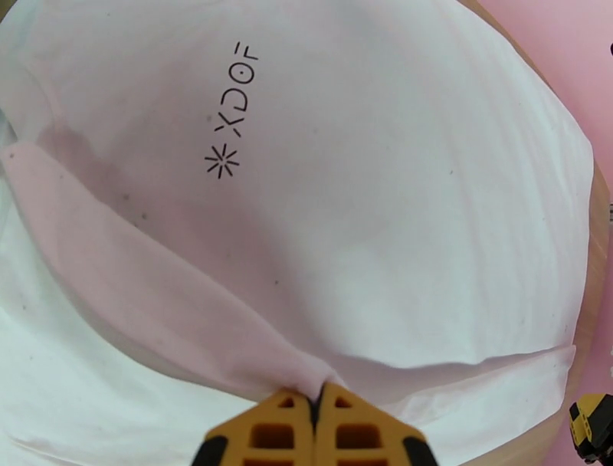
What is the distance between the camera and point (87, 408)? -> Approx. 4.7 inches.
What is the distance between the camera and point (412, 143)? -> Approx. 7.7 inches.
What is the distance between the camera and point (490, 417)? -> Approx. 9.8 inches.
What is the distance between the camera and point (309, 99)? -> Approx. 6.5 inches.
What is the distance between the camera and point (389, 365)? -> Approx. 7.5 inches.
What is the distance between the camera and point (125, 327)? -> Approx. 5.0 inches.
